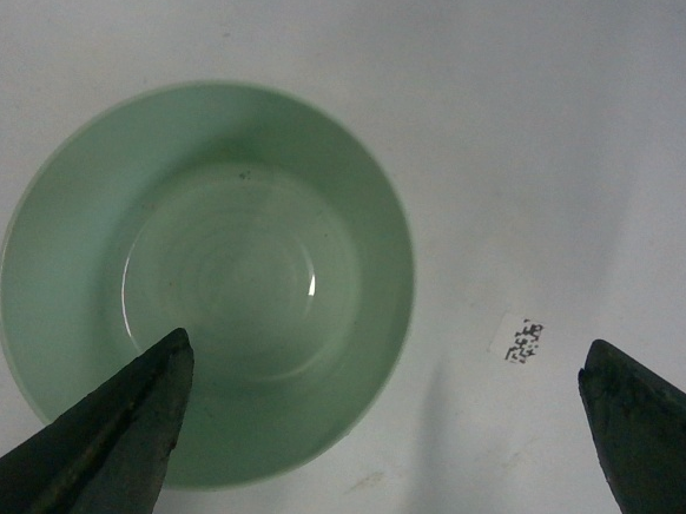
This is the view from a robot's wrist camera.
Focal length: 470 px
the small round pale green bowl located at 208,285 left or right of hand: left
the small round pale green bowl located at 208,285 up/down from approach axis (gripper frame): down: 0.034 m
